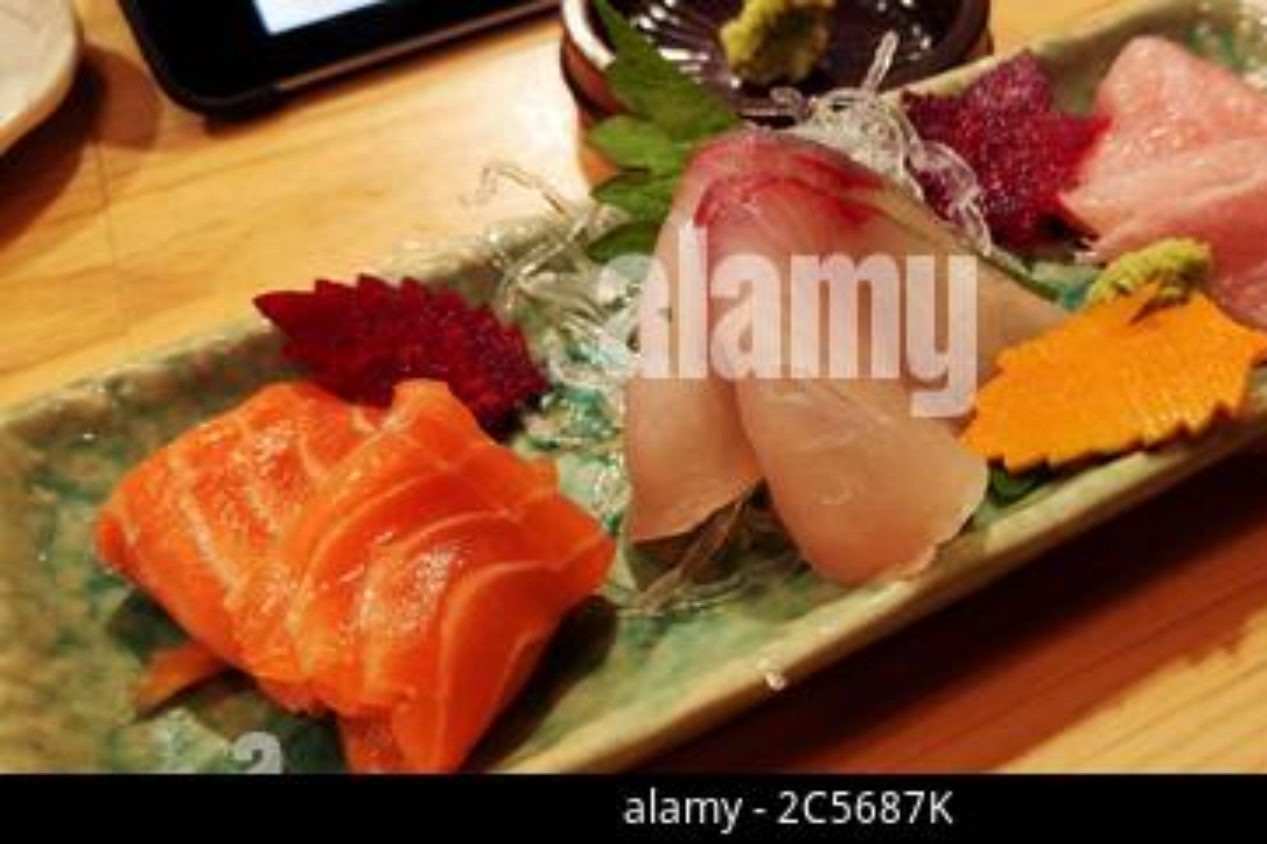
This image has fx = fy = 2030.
The z-distance from the camera to the red maple leaf garnish at [404, 344] is 372 mm.
